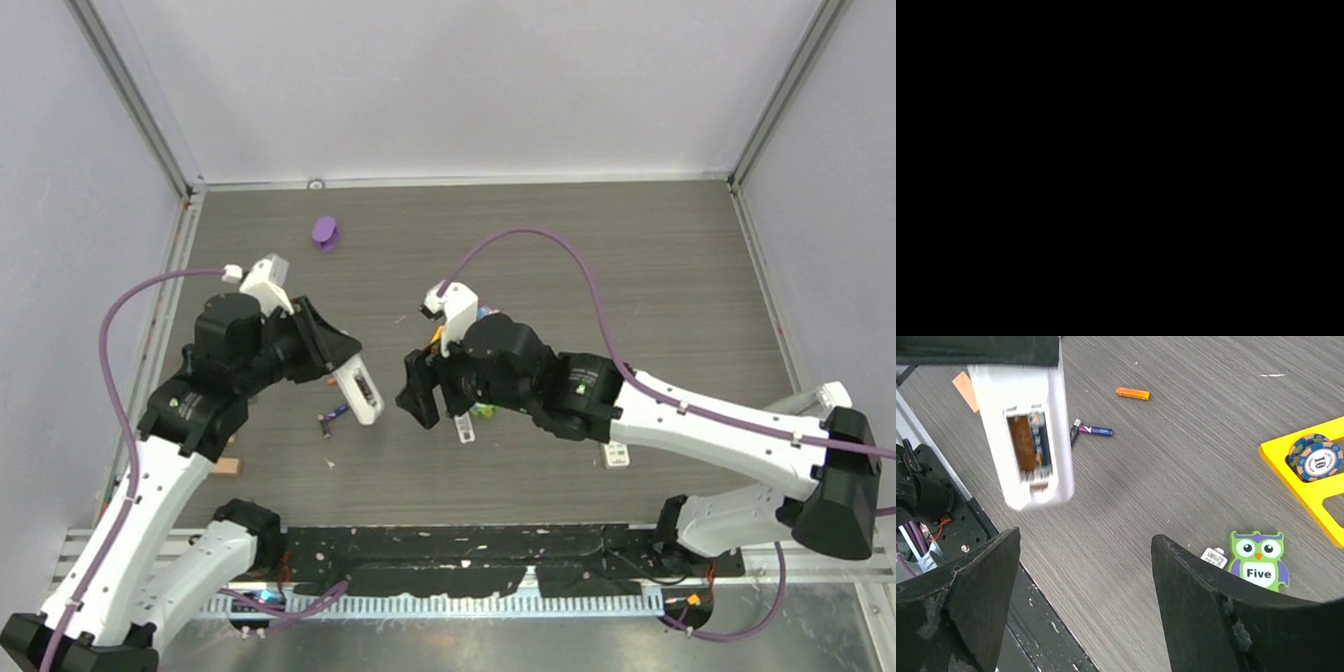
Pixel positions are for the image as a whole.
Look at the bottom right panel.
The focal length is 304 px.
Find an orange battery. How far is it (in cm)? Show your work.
Position in the image: (1133, 393)
Opposite edges: (1116, 391), (1150, 396)
Span in pixels = √((1150 - 1116)² + (396 - 391)²) = 34 px
True span ≈ 4.4 cm
Distance from the camera = focal length · true span / span in pixels = 304 · 4.4 / 34 = 39.3 cm
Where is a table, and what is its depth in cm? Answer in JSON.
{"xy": [1184, 476], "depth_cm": 35.2}
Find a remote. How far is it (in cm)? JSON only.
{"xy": [1023, 434], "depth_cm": 18.1}
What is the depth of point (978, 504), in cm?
42.9
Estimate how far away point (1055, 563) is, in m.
0.381
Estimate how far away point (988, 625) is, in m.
0.106
